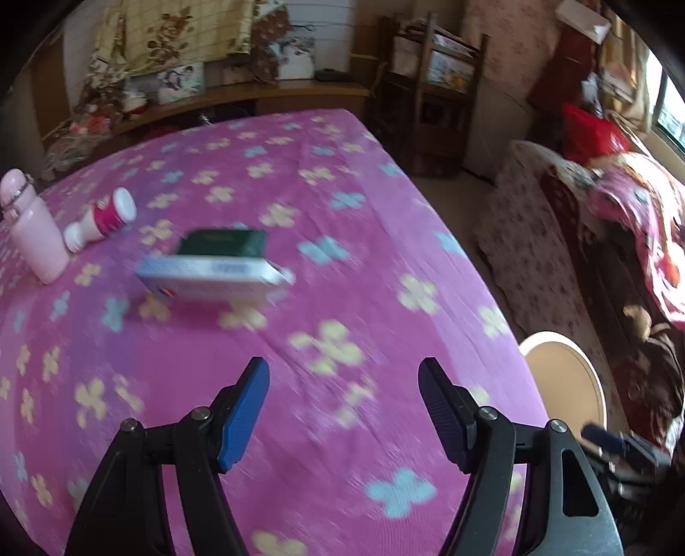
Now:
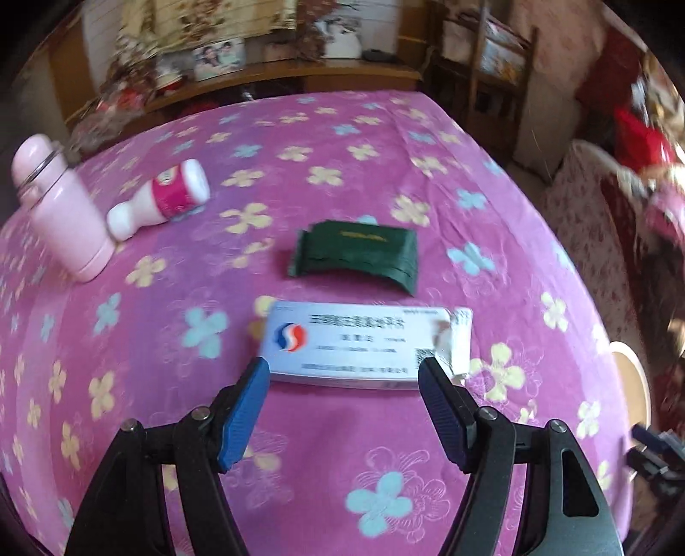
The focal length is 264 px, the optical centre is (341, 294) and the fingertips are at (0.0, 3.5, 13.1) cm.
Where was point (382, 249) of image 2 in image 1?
[229, 247]
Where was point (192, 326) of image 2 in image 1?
[108, 310]
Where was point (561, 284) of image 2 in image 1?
[436, 269]
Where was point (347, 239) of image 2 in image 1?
[208, 242]
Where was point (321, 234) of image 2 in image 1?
[193, 240]
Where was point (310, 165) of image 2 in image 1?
[212, 185]
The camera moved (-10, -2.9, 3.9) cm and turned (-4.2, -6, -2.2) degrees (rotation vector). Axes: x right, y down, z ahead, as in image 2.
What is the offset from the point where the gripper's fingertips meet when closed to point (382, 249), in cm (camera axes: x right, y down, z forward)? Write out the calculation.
Same point in image 1: (229, 247)
Lens distortion: too large to triangulate
Depth ~ 17.7 cm
Right of the camera = (x - centre x) * depth / focal length = (382 - 341) * 17.7 / 264 = 2.7 cm
Down from the camera = (y - centre y) * depth / focal length = (249 - 294) * 17.7 / 264 = -3.0 cm
Offset = (right, down, depth) - fingertips = (2.7, -3.0, 17.7) - (0.0, 3.5, 13.1) = (2.7, -6.5, 4.6) cm
Is that point where the fingertips would close? no
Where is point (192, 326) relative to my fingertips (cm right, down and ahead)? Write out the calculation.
Same point in image 1: (108, 310)
Lens distortion: noticeable, but triangulation still works here
With the camera's turn undone = (108, 310) rotated by (4.2, 6, 2.2) degrees = (153, 282)
Parallax in y = 282 - 326 = -44 px
Pixels from centre = 282 - 294 = -12 px
Depth = (focal length * move down - pixels from centre * move ahead) / parallax = (264 * (-2.9) - (-12) * 3.9) / (-44) = (-765.6 - (-46.8)) / (-44) = -718.8 / (-44) = 16.3 cm
Right of the camera ~ -10.5 cm
Down from the camera ~ 2.3 cm
Offset = (right, down, depth) - fingertips = (-10.5, 2.3, 16.3) - (0.0, 3.5, 13.1) = (-10.5, -1.2, 3.2) cm
Is that point where the fingertips would close? no
